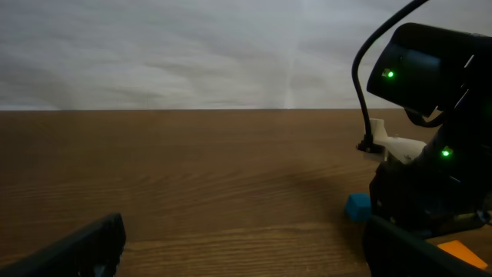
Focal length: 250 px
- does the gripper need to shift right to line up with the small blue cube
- yes
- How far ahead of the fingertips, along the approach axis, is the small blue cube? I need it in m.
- Roughly 0.194 meters ahead of the tips.
